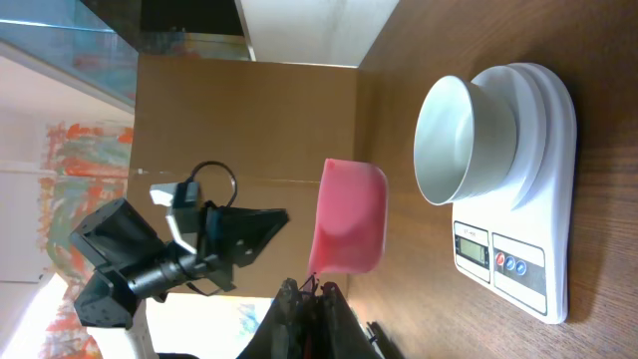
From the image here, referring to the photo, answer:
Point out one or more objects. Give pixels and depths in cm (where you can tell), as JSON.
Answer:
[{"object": "scale", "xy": [518, 248], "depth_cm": 28.2}, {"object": "scoop", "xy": [348, 229]}]

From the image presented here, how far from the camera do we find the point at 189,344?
2470 mm

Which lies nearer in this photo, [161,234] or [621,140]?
[621,140]

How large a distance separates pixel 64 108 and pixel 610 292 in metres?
2.769

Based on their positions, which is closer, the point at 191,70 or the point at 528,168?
the point at 528,168

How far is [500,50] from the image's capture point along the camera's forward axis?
0.354 m

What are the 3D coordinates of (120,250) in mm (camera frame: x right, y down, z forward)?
(-215, 79, 352)

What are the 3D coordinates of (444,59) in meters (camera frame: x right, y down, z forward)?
(0.194, -0.181, 0.488)

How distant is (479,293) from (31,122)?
3.276 metres

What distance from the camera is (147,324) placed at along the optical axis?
462 millimetres

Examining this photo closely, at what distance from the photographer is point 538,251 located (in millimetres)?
259

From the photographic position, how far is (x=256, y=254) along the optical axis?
1.275 ft

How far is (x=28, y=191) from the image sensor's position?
2502 millimetres

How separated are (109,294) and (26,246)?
2.945 m

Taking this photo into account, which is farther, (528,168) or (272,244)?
(272,244)

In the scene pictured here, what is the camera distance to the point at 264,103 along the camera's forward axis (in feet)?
3.678

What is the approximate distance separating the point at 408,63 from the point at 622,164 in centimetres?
48.1

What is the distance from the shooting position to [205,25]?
1.096 meters
